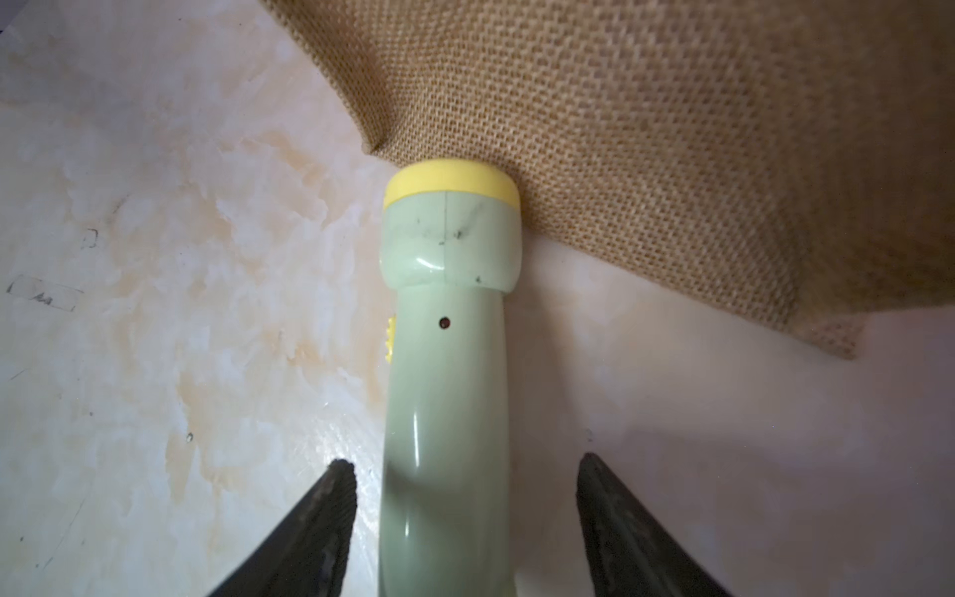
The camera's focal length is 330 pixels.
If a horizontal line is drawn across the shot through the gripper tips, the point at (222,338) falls above it.
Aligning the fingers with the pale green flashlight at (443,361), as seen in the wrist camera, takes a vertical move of 31 mm up.
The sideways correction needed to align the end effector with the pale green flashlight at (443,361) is 7 mm left.
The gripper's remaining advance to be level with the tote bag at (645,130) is 29 mm.
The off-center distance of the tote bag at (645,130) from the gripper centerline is 44 mm right.
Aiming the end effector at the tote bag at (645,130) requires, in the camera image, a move up.
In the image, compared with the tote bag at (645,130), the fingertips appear lower.
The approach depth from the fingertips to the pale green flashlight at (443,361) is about 10 mm.
